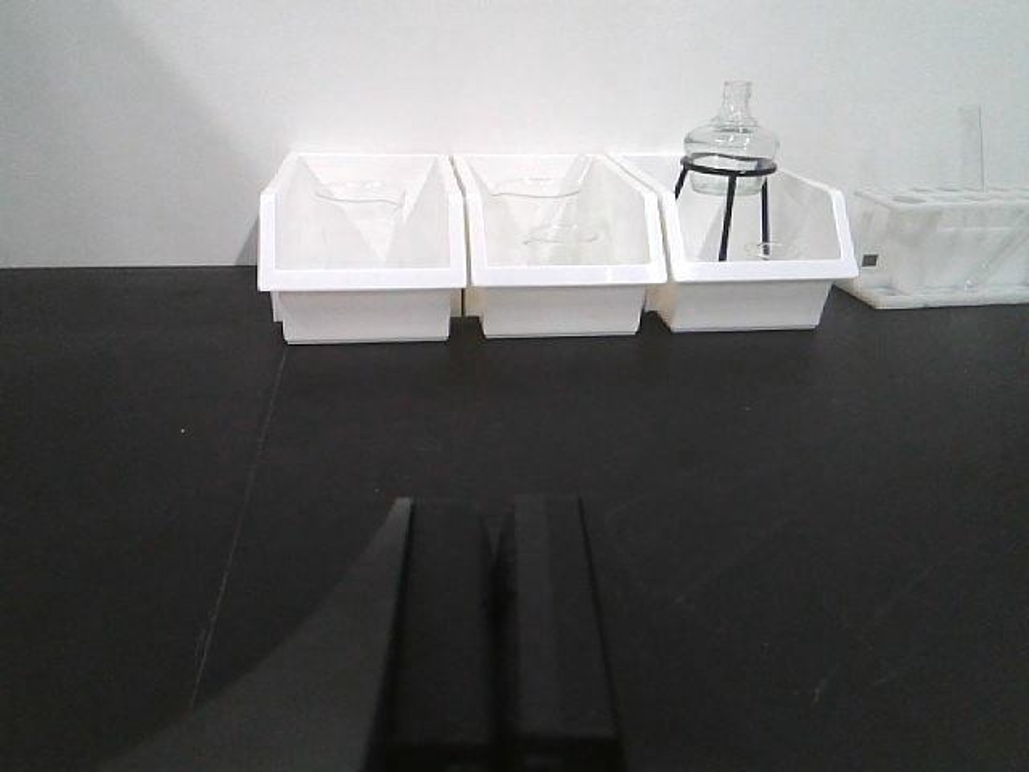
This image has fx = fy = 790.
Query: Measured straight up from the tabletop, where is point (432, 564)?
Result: Around 18.7 centimetres.
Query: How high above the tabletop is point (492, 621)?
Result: Around 18.8 centimetres.
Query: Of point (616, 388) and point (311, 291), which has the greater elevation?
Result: Point (311, 291).
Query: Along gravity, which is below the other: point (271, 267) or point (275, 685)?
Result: Point (271, 267).
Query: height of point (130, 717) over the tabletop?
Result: Around 0.0 centimetres.
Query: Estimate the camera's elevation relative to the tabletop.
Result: Around 25.0 centimetres.
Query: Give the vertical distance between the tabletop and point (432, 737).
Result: Around 18.9 centimetres.
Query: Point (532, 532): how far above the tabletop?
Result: Around 18.9 centimetres.
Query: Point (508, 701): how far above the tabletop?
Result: Around 19.0 centimetres.
